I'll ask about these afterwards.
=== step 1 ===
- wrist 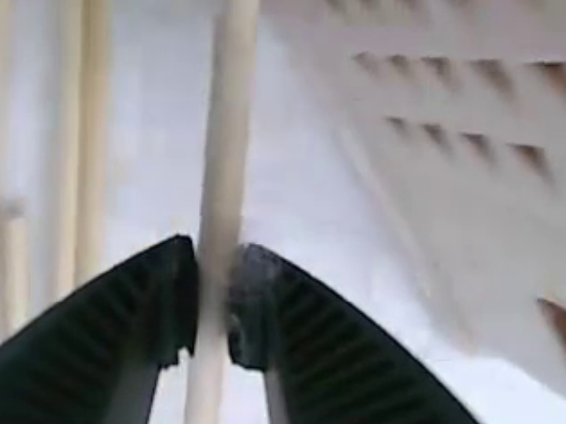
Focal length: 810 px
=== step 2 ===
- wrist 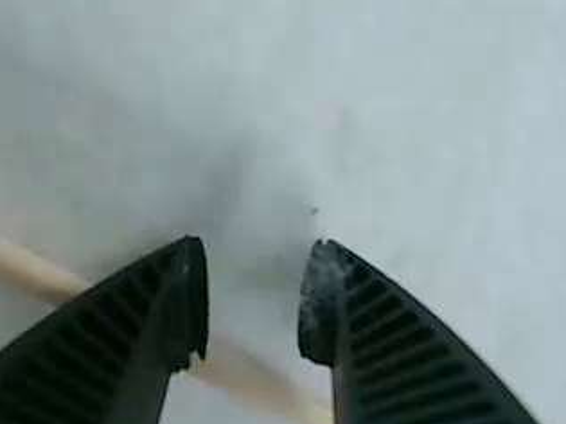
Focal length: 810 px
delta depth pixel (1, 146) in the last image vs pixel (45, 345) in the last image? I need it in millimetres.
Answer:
45
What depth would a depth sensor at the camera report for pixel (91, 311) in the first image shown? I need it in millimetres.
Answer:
113
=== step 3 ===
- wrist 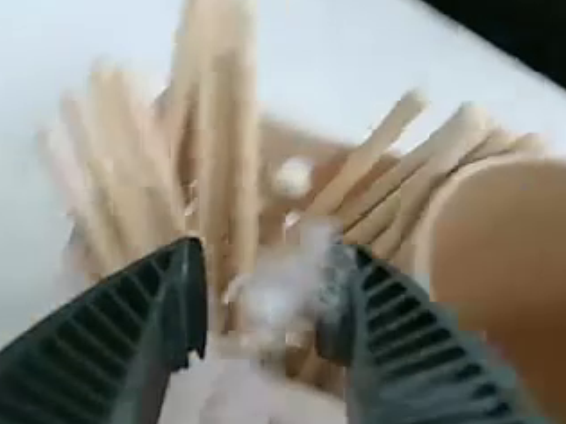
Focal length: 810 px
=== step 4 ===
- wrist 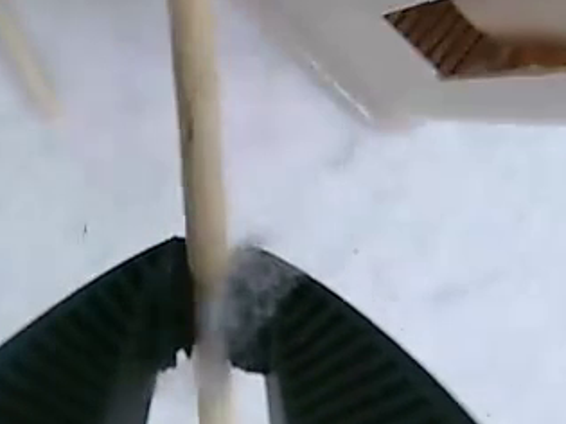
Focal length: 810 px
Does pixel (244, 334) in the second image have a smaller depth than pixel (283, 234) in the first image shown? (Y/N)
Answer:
Y.
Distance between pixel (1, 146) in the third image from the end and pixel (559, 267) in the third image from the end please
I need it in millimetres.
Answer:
121
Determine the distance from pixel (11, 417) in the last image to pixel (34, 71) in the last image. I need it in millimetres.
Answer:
176
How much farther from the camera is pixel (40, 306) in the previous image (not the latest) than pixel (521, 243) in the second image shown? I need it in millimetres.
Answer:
199
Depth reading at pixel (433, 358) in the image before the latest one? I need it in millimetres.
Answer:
105
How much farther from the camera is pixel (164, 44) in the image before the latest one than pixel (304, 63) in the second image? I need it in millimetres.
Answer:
316
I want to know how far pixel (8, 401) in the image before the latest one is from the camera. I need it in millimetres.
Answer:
95
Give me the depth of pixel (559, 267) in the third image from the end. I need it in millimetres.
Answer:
186
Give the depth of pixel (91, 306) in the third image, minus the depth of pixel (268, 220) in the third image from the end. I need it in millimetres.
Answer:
-54
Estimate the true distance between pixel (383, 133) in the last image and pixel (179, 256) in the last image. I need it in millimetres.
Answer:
179
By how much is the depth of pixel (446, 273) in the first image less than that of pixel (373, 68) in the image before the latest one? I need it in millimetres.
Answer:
252
